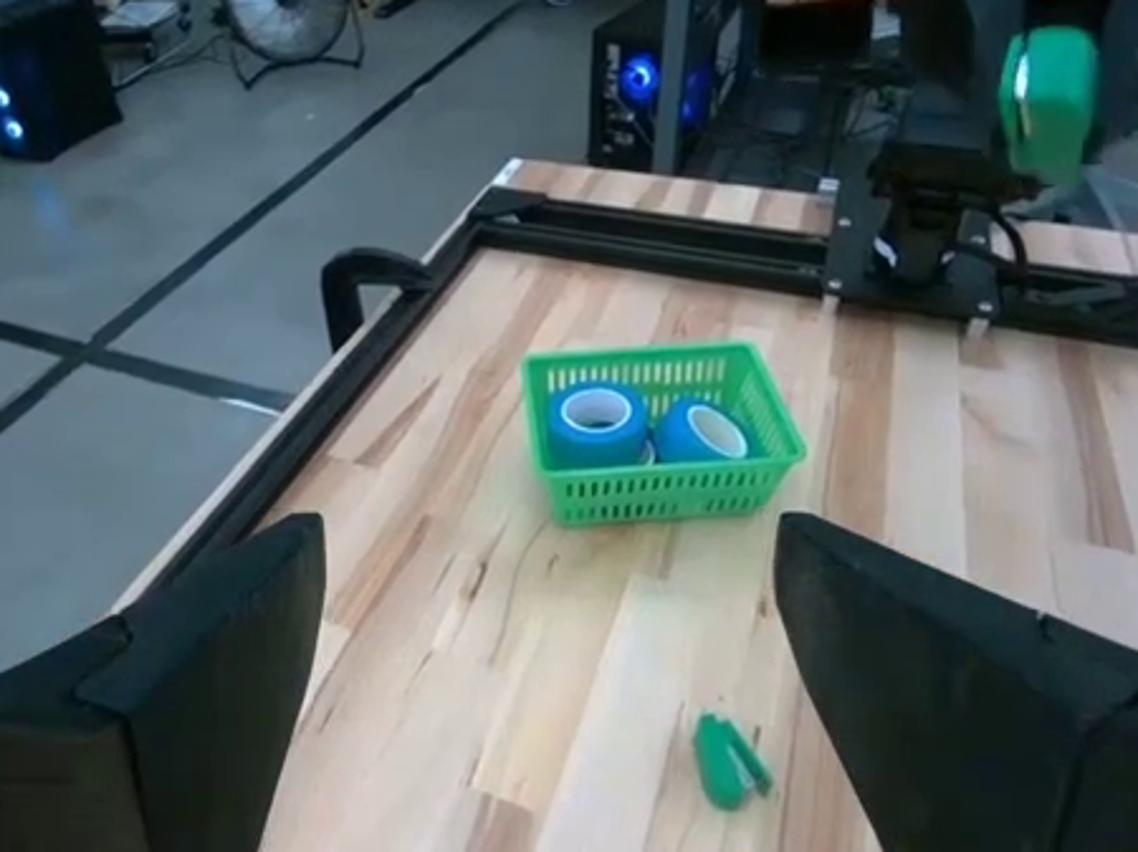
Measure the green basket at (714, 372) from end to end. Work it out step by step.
True size ≈ 15.1 cm
Endpoints: (533, 442), (793, 424)
Size in the image = √((793 − 533)² + (442 − 424)²) = 261 px
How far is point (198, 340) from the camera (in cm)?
220.0
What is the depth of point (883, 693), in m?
0.083
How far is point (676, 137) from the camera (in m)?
1.885
